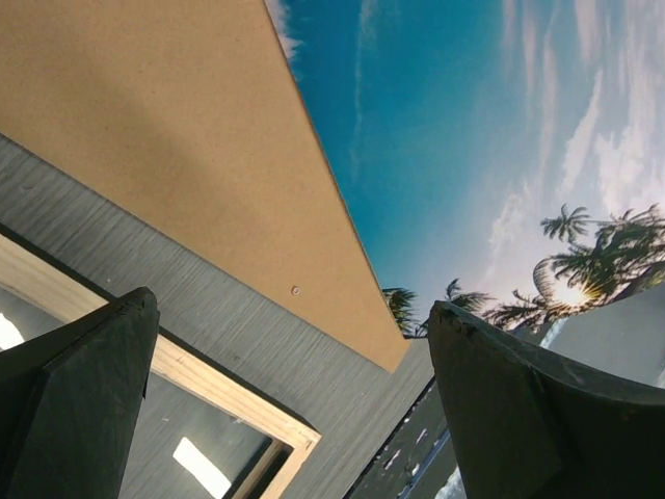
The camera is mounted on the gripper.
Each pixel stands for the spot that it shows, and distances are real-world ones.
[INFO] point-to-point distance the spot at pixel [551, 381]–the spot at pixel [262, 186]: 18 centimeters
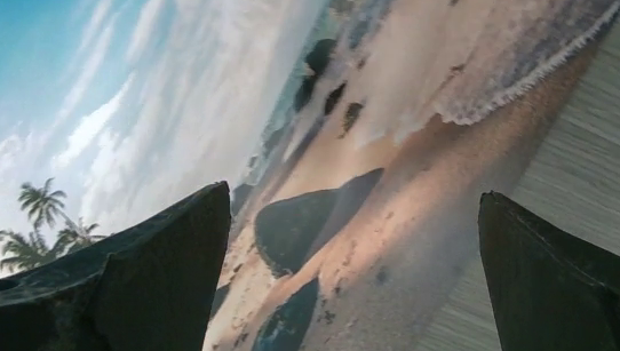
[INFO] point-to-point distance the spot at pixel [122, 15]–the spot at pixel [283, 220]: 11 centimeters
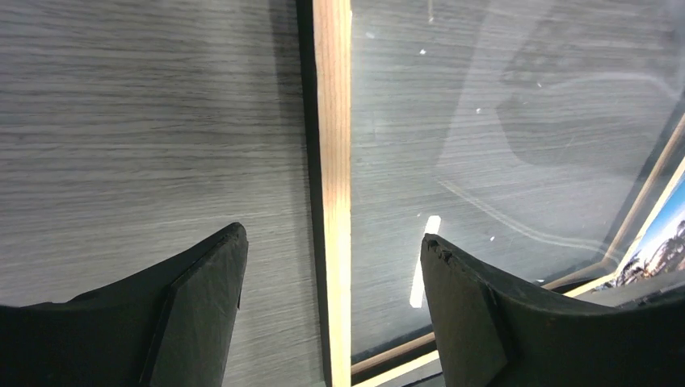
[INFO] point-to-point distance the spot at pixel [258, 124]–the spot at pixel [590, 193]: 30 centimeters
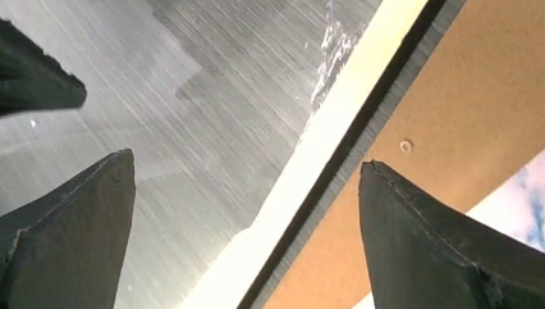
[INFO] point-to-point distance the spot at pixel [342, 25]–the spot at pixel [407, 167]: 7 centimeters
